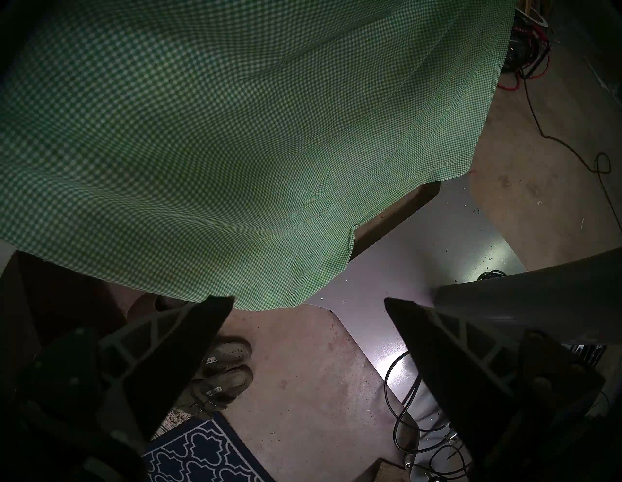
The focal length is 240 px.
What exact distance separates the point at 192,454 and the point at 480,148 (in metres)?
1.461

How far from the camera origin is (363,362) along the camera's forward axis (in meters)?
0.658

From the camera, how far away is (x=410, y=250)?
2.121 feet

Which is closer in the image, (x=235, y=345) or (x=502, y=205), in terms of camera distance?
(x=235, y=345)

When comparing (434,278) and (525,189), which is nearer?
(434,278)

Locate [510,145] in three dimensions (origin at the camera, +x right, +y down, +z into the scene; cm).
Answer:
(83.4, -39.2, 84.2)

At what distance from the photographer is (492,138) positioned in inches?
33.47

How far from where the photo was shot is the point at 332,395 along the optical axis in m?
0.637

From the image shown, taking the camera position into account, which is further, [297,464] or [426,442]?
[297,464]

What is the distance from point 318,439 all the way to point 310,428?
0.131ft

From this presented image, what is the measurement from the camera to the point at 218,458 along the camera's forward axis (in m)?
0.578

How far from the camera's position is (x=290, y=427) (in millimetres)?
616

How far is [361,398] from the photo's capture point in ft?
2.076

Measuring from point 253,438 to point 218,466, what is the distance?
0.150 m

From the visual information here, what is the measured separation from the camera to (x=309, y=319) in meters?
0.691

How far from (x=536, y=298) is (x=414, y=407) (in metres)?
0.422

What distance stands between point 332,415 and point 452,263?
1.800 ft

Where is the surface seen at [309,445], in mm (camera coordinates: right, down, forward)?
(1, 594, 601)

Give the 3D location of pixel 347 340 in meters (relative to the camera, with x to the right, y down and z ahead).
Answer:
(0.111, 0.294, 0.674)

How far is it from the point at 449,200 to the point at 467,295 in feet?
1.049

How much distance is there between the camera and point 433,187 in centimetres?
74.3

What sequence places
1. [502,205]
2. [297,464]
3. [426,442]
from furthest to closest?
[502,205], [297,464], [426,442]

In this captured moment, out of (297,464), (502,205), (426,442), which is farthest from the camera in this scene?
(502,205)
